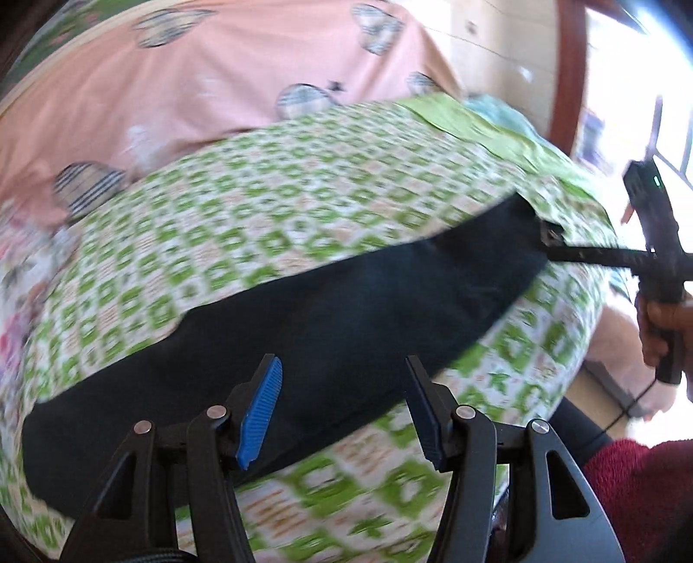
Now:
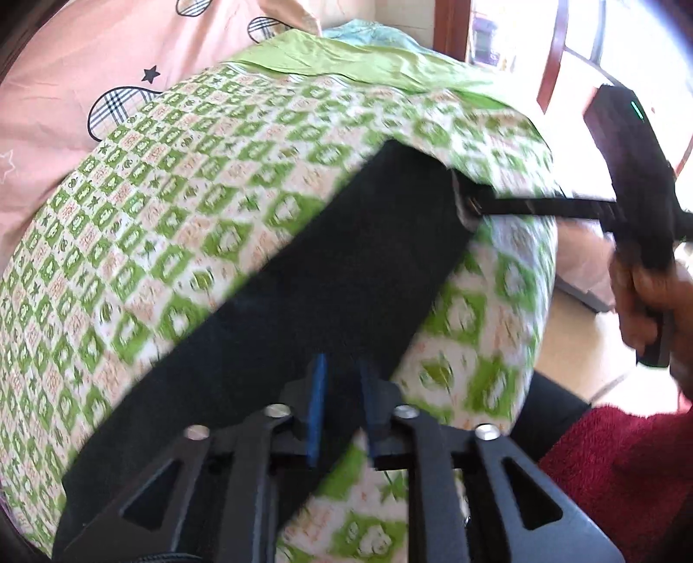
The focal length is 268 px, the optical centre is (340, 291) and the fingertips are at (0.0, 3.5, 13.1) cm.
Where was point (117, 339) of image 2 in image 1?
[308, 243]
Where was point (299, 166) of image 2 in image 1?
[461, 196]
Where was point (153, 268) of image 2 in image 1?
[349, 215]
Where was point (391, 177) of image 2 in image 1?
[510, 216]
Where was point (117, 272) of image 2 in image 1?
[312, 208]
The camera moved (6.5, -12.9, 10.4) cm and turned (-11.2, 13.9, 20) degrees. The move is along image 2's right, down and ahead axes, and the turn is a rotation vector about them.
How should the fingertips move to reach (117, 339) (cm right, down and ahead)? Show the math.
In image 1: (308, 243)
Lens distortion: too large to triangulate
Depth by eye ≈ 17.7 cm
Right of the camera ≈ -20.2 cm
Down from the camera ≈ 4.3 cm
From the fingertips = (right, down, depth) - fingertips = (-20.2, 4.3, 17.7) - (0.0, 3.5, 13.1) = (-20.2, 0.8, 4.6) cm
Would closing now pinch that exact spot? no
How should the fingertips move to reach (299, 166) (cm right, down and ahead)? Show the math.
In image 1: (461, 196)
Lens distortion: too large to triangulate
Depth by eye ≈ 24.2 cm
Right of the camera ≈ -4.0 cm
Down from the camera ≈ -12.3 cm
From the fingertips = (right, down, depth) - fingertips = (-4.0, -12.3, 24.2) - (0.0, 3.5, 13.1) = (-4.0, -15.8, 11.1) cm
Would closing now pinch that exact spot? no
